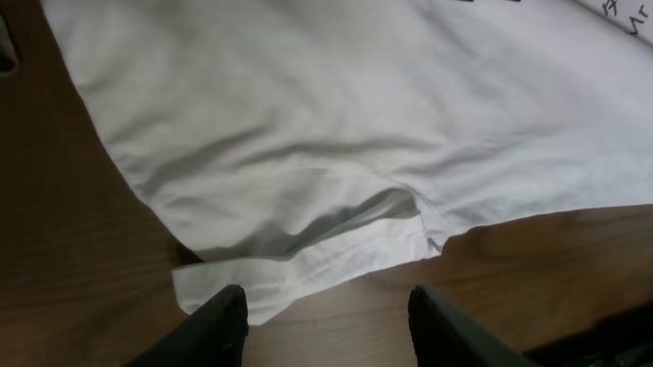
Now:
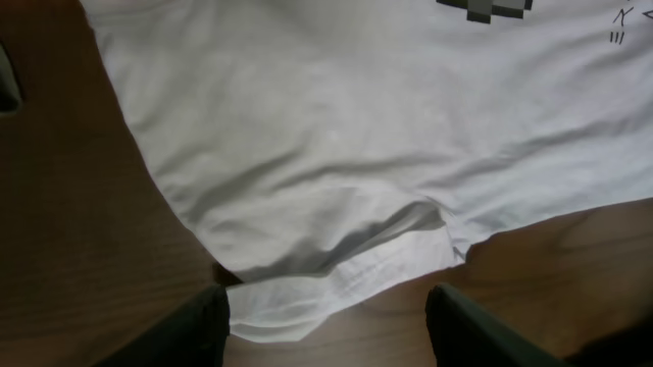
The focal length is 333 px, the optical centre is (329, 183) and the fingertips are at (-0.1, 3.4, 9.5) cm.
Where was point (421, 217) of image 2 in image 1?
[396, 205]
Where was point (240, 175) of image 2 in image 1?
[201, 149]
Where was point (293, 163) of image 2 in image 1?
[259, 140]
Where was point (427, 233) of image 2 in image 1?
[400, 222]
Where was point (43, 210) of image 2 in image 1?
[44, 179]
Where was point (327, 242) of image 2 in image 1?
[293, 225]
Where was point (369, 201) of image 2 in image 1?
[341, 184]
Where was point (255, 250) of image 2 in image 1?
[216, 229]
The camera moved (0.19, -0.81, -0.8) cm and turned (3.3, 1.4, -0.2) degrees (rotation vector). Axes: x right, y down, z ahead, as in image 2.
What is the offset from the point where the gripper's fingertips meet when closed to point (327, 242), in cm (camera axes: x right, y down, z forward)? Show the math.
Match in image 1: (293, 225)
Lens distortion: too large to triangulate
Depth by eye ~ 23.2 cm
Right of the camera = (x - centre x) * depth / focal length = (327 - 329) * 23.2 / 333 = -0.1 cm
Down from the camera = (y - centre y) * depth / focal length = (242 - 183) * 23.2 / 333 = 4.1 cm
From the fingertips = (right, down, depth) - fingertips = (-0.1, 4.1, 23.2) - (-0.1, 3.4, 9.5) = (0.0, 0.7, 13.7) cm
Is that point where the fingertips would close? no
